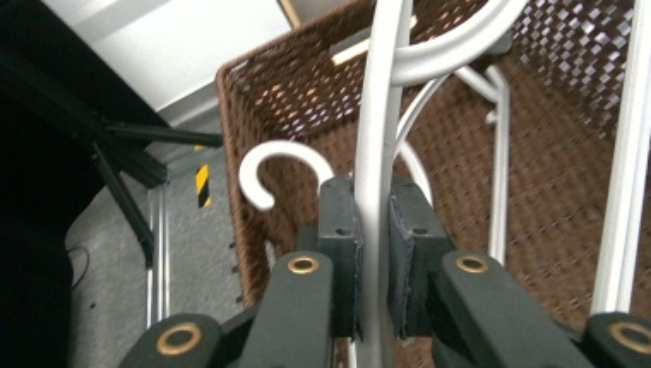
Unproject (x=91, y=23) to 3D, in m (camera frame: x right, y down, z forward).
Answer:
(-0.750, -0.517, 1.190)

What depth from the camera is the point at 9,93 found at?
0.95 meters

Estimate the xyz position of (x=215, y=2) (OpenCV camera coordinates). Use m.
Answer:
(-0.370, -0.608, 1.242)

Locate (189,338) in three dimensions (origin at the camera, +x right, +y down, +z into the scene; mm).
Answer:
(-22, 25, 61)

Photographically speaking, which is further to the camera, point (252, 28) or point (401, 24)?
point (252, 28)

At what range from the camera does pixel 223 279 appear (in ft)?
3.49

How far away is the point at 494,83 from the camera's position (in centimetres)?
33.1

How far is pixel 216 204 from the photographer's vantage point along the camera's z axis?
1.22m

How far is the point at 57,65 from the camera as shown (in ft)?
3.35

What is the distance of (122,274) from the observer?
120.3 cm

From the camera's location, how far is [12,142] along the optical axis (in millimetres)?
1028

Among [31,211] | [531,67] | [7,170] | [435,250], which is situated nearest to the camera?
[435,250]

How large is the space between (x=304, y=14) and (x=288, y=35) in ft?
4.71

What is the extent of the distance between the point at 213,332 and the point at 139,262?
51.42 inches

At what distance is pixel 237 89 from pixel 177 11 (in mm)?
1126

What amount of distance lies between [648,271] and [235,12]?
1.34m

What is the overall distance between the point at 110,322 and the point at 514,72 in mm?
1249

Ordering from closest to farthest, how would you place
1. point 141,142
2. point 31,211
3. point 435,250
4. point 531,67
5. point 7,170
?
1. point 435,250
2. point 531,67
3. point 7,170
4. point 31,211
5. point 141,142

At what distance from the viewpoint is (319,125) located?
0.38 m

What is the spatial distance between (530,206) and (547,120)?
80 mm

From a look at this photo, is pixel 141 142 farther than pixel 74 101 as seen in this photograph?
Yes

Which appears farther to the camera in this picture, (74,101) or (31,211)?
(31,211)

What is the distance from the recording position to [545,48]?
0.30 meters
